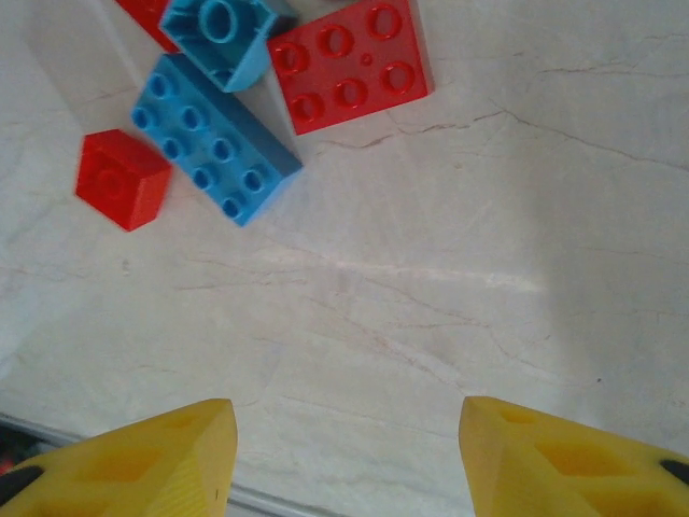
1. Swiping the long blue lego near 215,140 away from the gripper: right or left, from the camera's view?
left
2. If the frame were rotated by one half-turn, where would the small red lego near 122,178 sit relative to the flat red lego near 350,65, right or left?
right
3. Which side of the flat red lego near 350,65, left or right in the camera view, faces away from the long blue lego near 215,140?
right
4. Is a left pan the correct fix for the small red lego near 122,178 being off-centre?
yes
